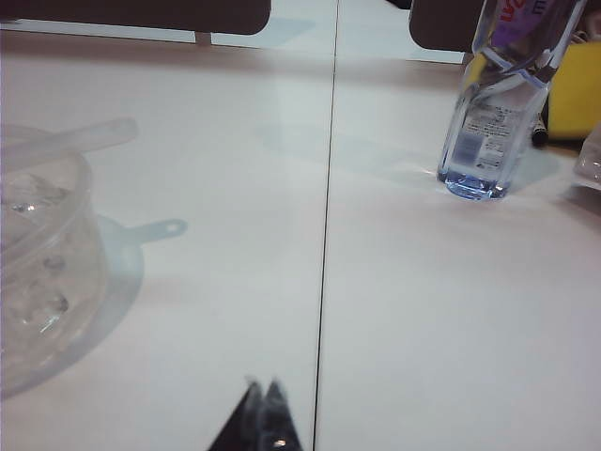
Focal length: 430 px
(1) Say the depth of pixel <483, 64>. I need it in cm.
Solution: 31.3 cm.
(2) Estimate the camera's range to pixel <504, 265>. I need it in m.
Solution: 0.301 m.
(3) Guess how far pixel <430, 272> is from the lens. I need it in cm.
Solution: 29.1 cm.
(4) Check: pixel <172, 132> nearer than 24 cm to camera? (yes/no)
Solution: No.
